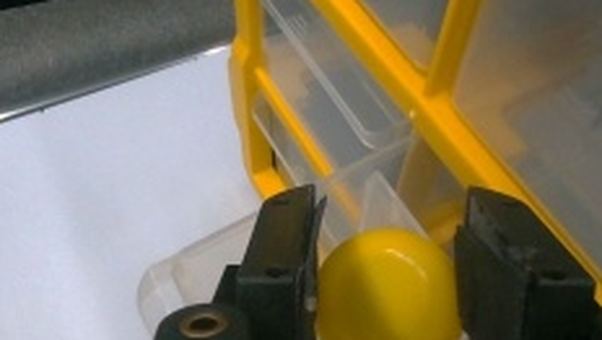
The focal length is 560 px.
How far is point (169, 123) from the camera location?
43.3 centimetres

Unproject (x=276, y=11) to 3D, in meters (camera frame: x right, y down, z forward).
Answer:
(-0.009, -0.060, 0.220)

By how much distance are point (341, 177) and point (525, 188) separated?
0.174 feet

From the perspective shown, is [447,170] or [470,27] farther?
[447,170]

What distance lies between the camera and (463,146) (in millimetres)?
160

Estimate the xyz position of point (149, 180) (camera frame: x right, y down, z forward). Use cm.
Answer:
(-10.6, 0.8, 40.4)

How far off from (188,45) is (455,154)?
1244mm

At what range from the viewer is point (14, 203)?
39.0 cm

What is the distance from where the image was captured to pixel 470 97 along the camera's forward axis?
6.07 inches

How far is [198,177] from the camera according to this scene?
40.7 cm

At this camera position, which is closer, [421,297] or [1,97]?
[421,297]

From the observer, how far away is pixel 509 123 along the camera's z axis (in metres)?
0.14

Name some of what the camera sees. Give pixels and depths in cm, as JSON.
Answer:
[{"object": "open drawer", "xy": [201, 271], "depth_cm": 15.5}, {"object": "small yellow ball", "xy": [387, 304], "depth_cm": 8.4}, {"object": "organizer", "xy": [460, 138], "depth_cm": 16.1}]

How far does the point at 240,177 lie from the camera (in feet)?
1.34

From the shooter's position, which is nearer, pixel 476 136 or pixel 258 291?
pixel 258 291

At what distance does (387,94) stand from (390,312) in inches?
4.31

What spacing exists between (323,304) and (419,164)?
105mm

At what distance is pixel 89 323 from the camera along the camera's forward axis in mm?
343
